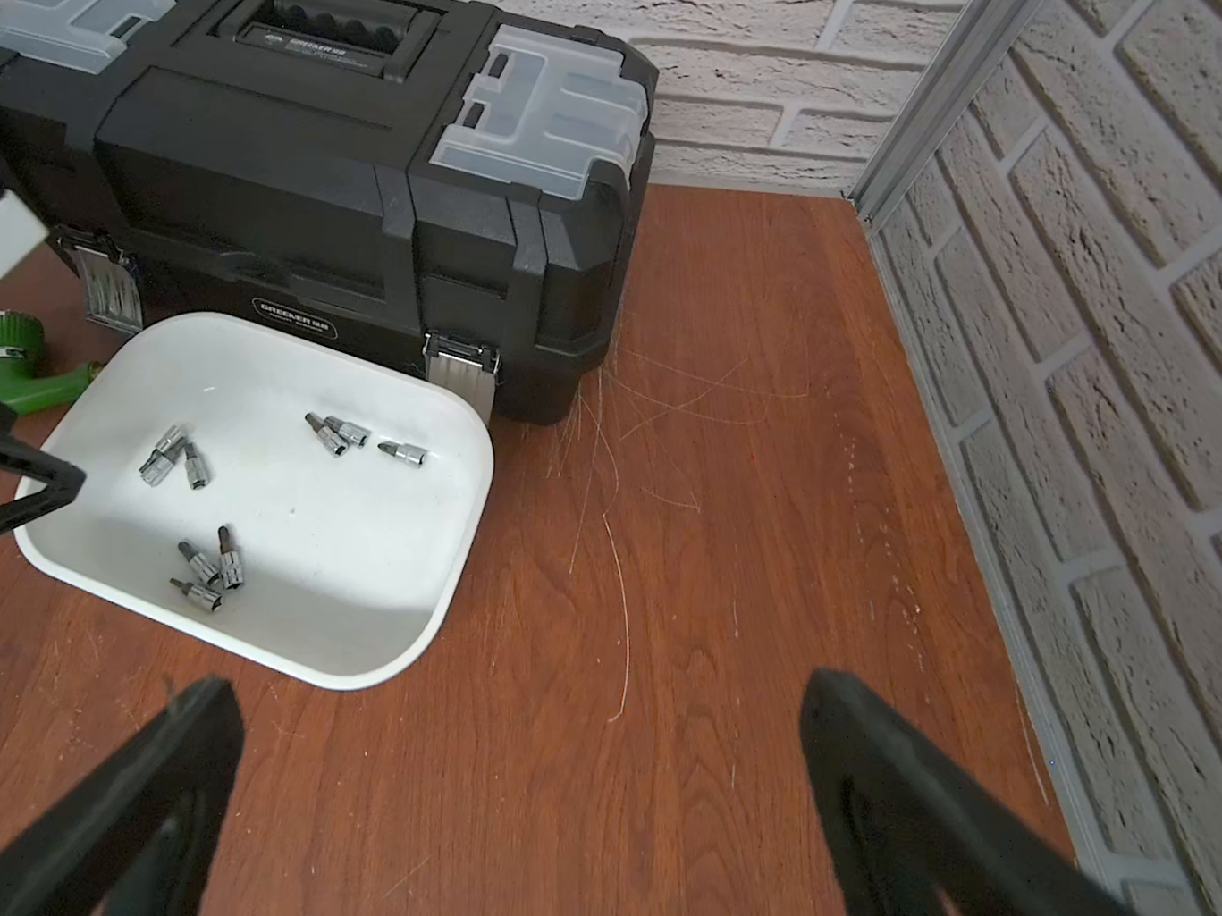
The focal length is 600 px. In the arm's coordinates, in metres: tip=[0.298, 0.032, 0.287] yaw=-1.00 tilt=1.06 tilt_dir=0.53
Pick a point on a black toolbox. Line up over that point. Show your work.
Black toolbox: at (354, 162)
Spot straight below the gripper: (490, 776)
Error right in the picture ~ -0.082 m
Error up in the picture ~ 0.243 m
Picture right, in the arm's axes = (cos(yaw), sin(yaw)) = (cos(-1.00), sin(-1.00)) = (0.540, -0.841)
Picture up, in the arm's axes = (-sin(yaw), cos(yaw)) = (0.841, 0.540)
Move = error right * picture right + error up * picture up = -0.082 * (0.540, -0.841) + 0.243 * (0.841, 0.540) = (0.160, 0.200) m
New position = tip + move = (0.298, 0.032) + (0.160, 0.200) = (0.458, 0.232) m
Distance to move = sqrt(0.160**2 + 0.200**2) = 0.256 m
Lined up before moving (within 0.02 m)? 0.256 >= 0.02, so no
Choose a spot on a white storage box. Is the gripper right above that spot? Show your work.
White storage box: at (354, 530)
Spot straight below the gripper: (490, 776)
Error right in the picture ~ -0.091 m
Error up in the picture ~ 0.123 m
Picture right, in the arm's axes = (cos(yaw), sin(yaw)) = (cos(-1.00), sin(-1.00)) = (0.540, -0.841)
Picture up, in the arm's axes = (-sin(yaw), cos(yaw)) = (0.841, 0.540)
Move = error right * picture right + error up * picture up = -0.091 * (0.540, -0.841) + 0.123 * (0.841, 0.540) = (0.054, 0.143) m
New position = tip + move = (0.298, 0.032) + (0.054, 0.143) = (0.352, 0.175) m
Distance to move = sqrt(0.054**2 + 0.143**2) = 0.153 m
Lined up (within 0.02 m)? 0.153 >= 0.02, so no
